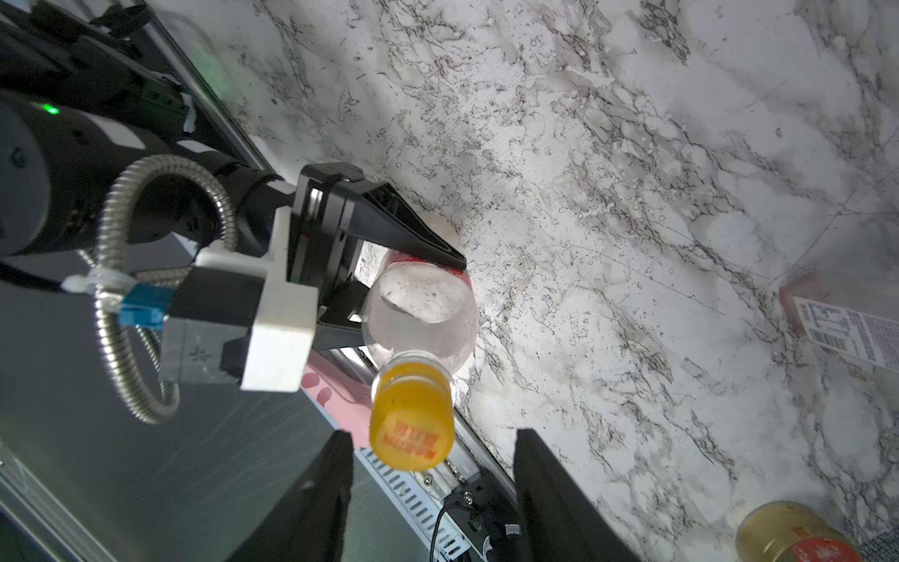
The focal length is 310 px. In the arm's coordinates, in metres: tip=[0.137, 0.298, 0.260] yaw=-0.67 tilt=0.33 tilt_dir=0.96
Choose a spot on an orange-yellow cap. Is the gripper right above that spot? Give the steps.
Orange-yellow cap: pixel (413, 428)
Spot straight below the gripper: (440, 442)
Offset right in the picture ≈ -0.008 m
Offset up in the picture ≈ 0.005 m
Picture right, in the arm's axes = (cos(yaw), sin(yaw)) = (cos(-0.67), sin(-0.67)) = (0.784, -0.621)
Picture up, in the arm's axes = (-sin(yaw), cos(yaw)) = (0.621, 0.784)
Move = offset right · picture right + offset up · picture up = -0.008 · (0.784, -0.621) + 0.005 · (0.621, 0.784) = (-0.003, 0.009) m
Target = tip + move = (0.137, 0.298) + (-0.003, 0.009) = (0.134, 0.307) m
Distance to move = √((-0.003)² + 0.009²) = 0.009 m
Lined up (within 0.02 m)? 0.009 < 0.02, so yes
